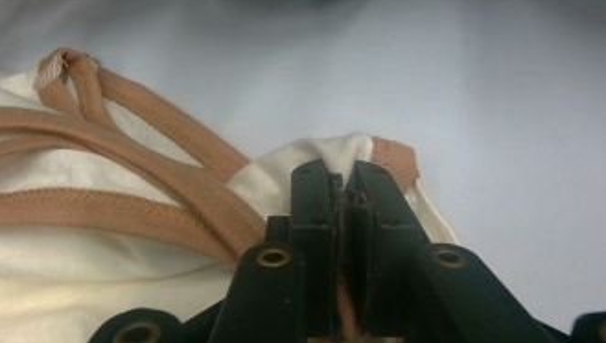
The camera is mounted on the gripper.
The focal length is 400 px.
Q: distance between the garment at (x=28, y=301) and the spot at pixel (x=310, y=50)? ~125mm
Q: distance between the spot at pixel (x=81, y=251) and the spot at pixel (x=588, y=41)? ~186mm
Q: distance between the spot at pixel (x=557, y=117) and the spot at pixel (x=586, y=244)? ~44mm
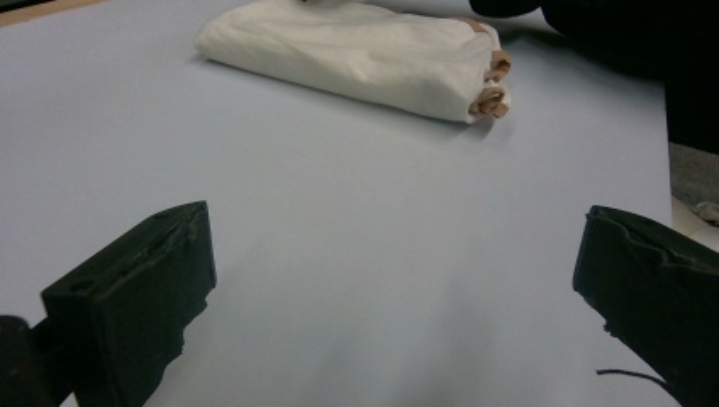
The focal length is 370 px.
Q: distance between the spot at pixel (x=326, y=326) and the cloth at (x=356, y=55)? ~181mm
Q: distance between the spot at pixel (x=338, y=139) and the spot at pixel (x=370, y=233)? ~74mm
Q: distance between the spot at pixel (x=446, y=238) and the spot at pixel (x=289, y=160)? ~96mm
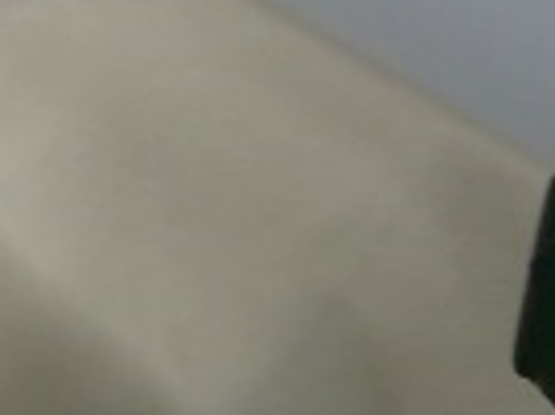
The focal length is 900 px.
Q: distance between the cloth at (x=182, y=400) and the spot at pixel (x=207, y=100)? ~55mm
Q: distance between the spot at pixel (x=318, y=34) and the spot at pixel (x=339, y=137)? ~22mm
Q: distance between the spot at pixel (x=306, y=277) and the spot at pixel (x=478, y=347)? ~27mm
